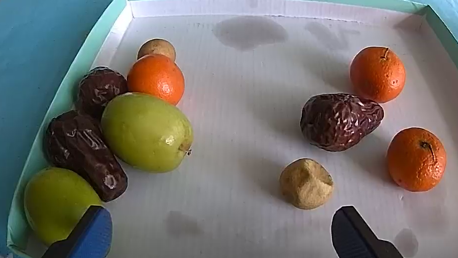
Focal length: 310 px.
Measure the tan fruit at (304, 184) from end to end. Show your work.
Actual size ≈ 2.3 cm
Endpoints: (288, 201), (322, 167)
Size in pixels = √((322 - 288)² + (201 - 167)²) = 48 px
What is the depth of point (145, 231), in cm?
14.4
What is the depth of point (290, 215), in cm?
14.6
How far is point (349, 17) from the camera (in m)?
0.248
